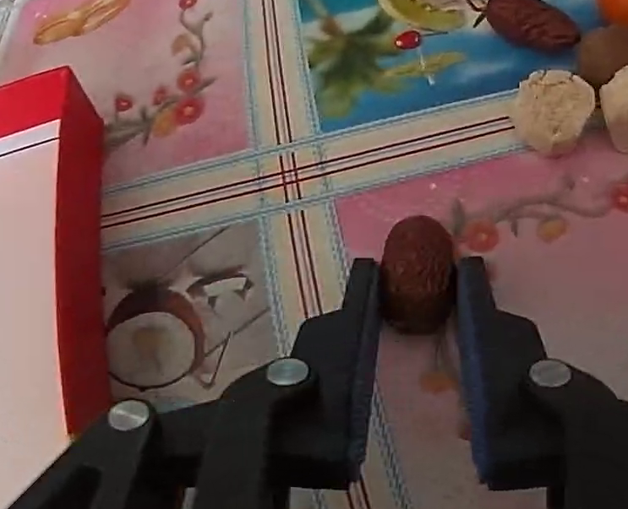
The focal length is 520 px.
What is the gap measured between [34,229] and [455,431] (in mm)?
135

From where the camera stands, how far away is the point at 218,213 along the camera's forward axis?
14.6 centimetres

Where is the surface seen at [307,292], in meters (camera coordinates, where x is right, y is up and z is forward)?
(-0.002, -0.010, 0.132)

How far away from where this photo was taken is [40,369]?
13.4cm

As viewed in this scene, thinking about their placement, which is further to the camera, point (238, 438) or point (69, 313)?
point (69, 313)

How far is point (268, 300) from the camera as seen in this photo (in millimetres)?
134

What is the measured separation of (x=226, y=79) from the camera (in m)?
0.17

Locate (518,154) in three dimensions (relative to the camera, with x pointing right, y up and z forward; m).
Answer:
(0.056, 0.027, 0.134)

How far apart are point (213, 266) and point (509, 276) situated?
77 mm

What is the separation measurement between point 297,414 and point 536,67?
12.6cm

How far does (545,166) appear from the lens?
13.1cm

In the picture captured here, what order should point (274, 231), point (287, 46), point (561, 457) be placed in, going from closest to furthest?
point (561, 457), point (274, 231), point (287, 46)

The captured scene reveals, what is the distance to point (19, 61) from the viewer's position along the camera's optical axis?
195 mm

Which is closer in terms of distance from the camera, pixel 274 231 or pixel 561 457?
pixel 561 457

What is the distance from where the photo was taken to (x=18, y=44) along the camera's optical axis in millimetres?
200

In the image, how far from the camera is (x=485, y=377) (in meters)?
0.08

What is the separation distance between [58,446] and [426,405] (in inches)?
3.85
